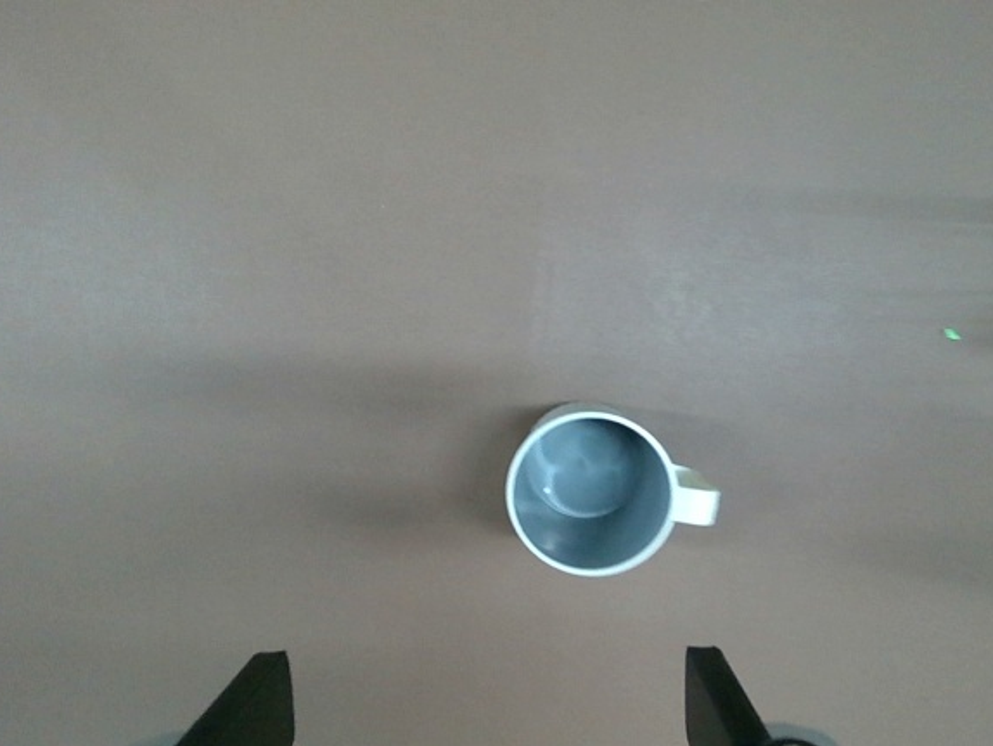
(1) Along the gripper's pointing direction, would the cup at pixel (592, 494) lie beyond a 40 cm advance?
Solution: no
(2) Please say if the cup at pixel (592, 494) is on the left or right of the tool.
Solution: right
